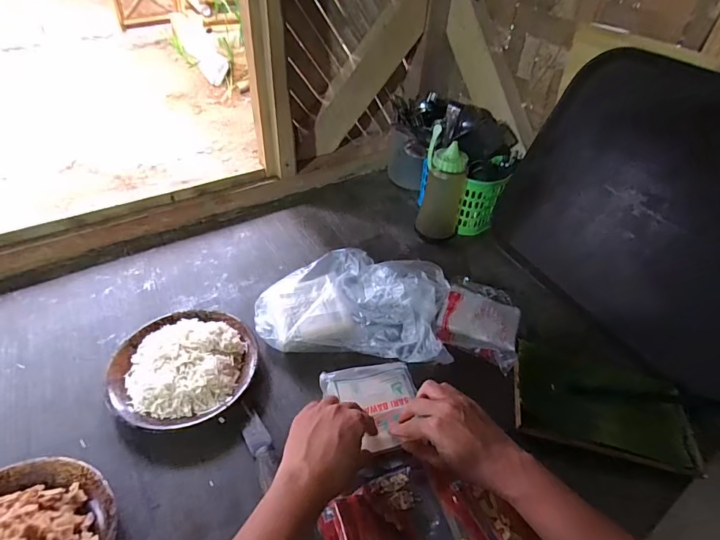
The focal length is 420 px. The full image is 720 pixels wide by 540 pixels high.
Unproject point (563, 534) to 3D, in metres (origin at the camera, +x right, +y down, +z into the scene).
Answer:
(0.183, 0.237, 0.376)

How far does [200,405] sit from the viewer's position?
51.8cm

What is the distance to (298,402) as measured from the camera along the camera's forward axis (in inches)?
22.18

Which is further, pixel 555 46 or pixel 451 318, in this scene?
pixel 555 46

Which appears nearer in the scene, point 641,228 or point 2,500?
point 2,500

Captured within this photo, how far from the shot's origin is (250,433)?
1.702ft

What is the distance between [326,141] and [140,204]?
1.348 ft

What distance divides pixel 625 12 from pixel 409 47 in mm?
412

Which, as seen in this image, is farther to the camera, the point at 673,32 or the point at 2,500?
the point at 673,32

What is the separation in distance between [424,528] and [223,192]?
671 millimetres

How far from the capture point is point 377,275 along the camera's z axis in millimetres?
630

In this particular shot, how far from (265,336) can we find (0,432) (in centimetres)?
32.4

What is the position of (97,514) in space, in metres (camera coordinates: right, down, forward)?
(-0.270, 0.252, 0.432)

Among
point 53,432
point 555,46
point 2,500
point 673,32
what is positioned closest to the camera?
point 2,500

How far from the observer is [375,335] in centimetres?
59.5

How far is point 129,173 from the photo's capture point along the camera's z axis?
8.168 feet

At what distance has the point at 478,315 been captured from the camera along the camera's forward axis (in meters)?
0.670

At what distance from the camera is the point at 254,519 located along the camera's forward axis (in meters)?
0.349

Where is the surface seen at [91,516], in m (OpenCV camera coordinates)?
(-0.273, 0.251, 0.427)

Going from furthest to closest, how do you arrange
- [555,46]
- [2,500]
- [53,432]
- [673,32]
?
[555,46] > [673,32] > [53,432] > [2,500]

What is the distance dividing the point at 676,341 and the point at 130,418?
2.507 ft

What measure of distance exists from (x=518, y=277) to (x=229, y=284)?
50.6 cm

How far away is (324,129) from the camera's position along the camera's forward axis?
93.1 centimetres
